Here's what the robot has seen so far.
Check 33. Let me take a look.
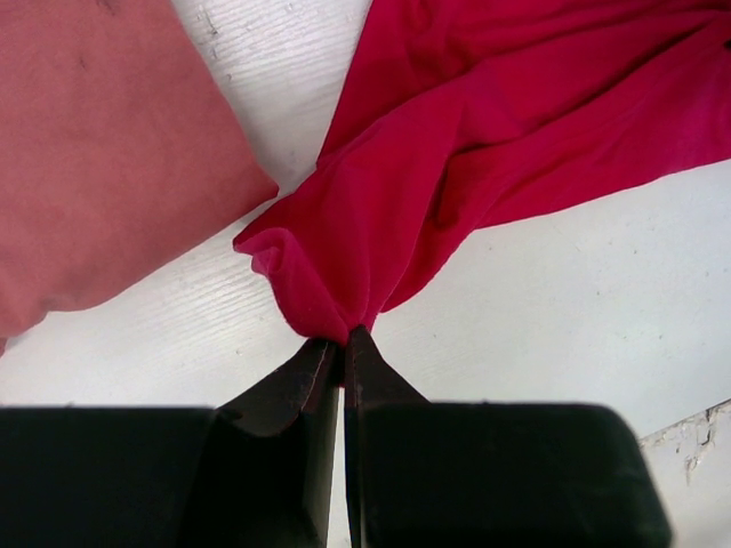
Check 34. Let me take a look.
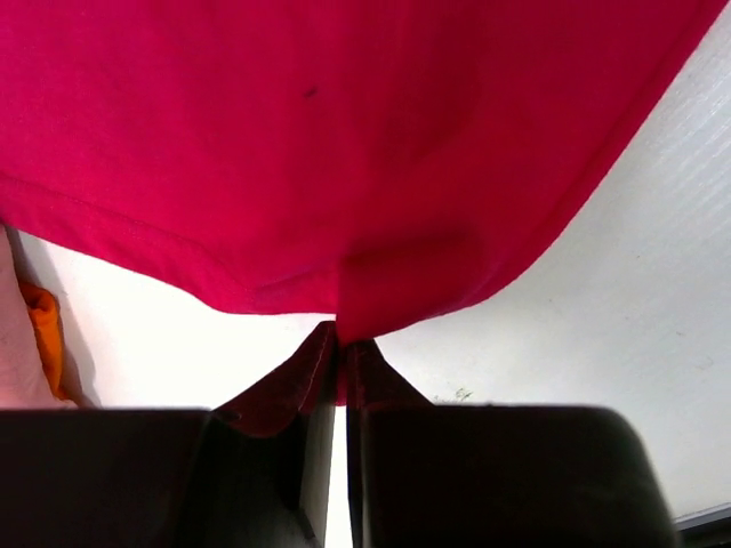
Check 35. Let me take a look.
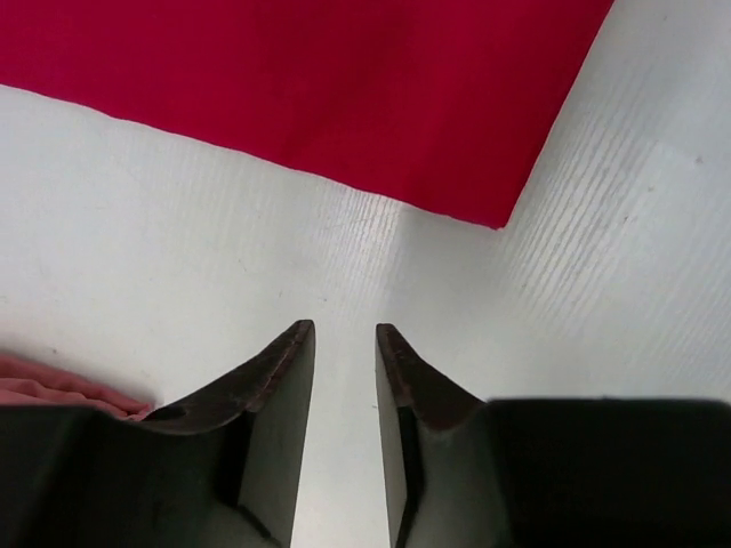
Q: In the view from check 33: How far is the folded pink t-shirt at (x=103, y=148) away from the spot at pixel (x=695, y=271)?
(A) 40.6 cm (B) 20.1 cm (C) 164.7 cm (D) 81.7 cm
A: (A) 40.6 cm
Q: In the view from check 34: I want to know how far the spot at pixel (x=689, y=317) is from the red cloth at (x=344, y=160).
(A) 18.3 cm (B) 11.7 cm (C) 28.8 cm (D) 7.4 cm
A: (B) 11.7 cm
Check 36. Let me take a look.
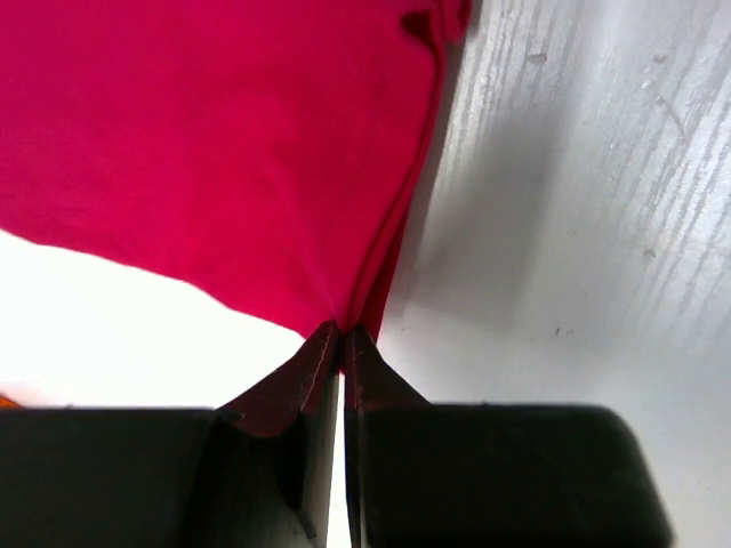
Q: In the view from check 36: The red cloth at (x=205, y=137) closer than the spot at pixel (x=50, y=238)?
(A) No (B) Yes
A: (B) Yes
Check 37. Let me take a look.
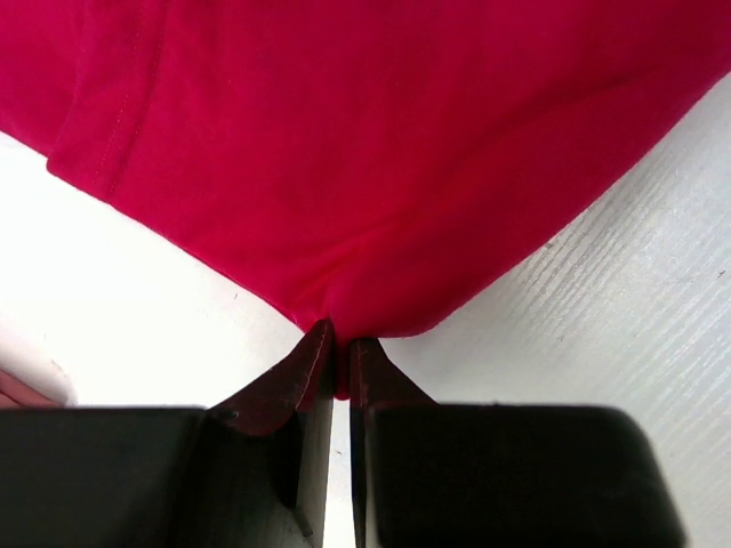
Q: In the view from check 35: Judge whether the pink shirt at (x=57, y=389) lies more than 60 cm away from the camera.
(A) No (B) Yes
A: (A) No
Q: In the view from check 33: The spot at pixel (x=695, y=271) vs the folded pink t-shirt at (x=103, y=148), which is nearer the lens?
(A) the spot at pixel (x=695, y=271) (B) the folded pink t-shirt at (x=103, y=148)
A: (B) the folded pink t-shirt at (x=103, y=148)
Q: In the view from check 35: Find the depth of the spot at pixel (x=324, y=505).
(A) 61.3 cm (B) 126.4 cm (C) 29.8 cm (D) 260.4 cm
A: (C) 29.8 cm
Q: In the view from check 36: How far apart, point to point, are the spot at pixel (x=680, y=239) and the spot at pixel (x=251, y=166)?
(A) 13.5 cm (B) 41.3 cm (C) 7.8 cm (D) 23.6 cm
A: (A) 13.5 cm
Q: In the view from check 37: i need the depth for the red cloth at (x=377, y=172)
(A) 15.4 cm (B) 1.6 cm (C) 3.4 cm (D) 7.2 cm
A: (A) 15.4 cm
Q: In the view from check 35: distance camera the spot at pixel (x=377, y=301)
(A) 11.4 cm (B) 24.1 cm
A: (B) 24.1 cm
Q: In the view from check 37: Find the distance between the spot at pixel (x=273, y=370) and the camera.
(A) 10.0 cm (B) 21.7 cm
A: (A) 10.0 cm
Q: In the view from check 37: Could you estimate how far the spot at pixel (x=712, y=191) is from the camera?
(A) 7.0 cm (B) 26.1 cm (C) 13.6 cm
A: (C) 13.6 cm
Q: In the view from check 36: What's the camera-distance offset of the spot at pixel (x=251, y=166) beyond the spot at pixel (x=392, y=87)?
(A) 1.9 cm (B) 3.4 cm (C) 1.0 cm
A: (B) 3.4 cm
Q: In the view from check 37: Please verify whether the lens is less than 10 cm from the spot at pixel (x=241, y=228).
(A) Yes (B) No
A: (B) No
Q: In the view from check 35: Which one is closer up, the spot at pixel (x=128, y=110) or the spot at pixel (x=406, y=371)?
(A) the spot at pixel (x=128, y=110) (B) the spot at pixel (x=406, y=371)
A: (B) the spot at pixel (x=406, y=371)
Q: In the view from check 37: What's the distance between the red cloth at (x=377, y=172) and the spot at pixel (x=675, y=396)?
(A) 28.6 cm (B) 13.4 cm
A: (B) 13.4 cm
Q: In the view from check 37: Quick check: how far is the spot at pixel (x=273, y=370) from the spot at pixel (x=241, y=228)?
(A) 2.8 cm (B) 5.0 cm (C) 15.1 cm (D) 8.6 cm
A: (D) 8.6 cm
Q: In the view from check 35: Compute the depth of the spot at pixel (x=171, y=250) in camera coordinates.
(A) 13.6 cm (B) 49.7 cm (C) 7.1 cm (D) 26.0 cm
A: (D) 26.0 cm
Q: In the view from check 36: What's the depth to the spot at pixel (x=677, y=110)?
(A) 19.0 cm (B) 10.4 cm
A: (B) 10.4 cm
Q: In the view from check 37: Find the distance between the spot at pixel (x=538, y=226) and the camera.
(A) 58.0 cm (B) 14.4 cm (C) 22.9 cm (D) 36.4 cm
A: (B) 14.4 cm
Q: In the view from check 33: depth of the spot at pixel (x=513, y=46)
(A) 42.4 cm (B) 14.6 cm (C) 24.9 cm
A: (C) 24.9 cm
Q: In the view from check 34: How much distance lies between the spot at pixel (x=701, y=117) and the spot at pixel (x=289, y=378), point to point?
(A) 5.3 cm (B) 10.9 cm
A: (B) 10.9 cm
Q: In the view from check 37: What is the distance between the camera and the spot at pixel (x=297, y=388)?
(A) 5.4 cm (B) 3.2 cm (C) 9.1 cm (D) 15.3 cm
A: (C) 9.1 cm
